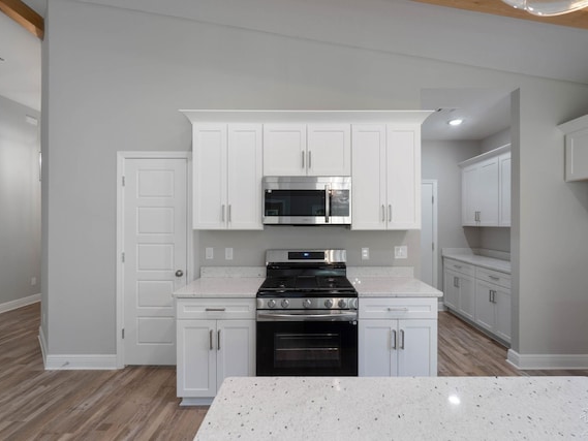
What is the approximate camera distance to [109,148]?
127 inches

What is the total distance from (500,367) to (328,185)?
256cm

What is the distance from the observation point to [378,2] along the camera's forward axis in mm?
2474

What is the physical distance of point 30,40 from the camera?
12.1ft

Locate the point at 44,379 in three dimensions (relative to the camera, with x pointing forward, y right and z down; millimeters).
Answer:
(3013, -2281, 1461)

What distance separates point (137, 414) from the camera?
2.46 metres

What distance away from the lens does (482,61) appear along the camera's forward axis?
298 cm

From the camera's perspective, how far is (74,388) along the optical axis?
2845 mm

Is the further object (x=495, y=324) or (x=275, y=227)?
(x=495, y=324)

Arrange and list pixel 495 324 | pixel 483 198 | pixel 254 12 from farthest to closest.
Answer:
pixel 483 198 > pixel 495 324 > pixel 254 12

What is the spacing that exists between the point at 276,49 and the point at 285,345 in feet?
8.98

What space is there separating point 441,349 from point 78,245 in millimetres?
4054

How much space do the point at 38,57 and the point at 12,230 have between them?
9.15ft

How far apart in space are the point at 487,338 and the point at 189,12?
4971 mm

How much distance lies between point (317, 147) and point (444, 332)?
3136 mm

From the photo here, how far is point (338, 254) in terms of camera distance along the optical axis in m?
3.04

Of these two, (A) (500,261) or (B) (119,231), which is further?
(A) (500,261)

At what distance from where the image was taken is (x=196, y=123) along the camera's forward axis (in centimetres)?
284

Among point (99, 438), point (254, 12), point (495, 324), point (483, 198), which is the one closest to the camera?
point (99, 438)

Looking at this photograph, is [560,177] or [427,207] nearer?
[560,177]

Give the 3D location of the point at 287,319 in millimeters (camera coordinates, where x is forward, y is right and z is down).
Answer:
(2410, -43, 752)

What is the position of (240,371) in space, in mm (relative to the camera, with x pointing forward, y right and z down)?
(2469, -411, 1164)

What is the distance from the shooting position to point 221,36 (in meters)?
3.15
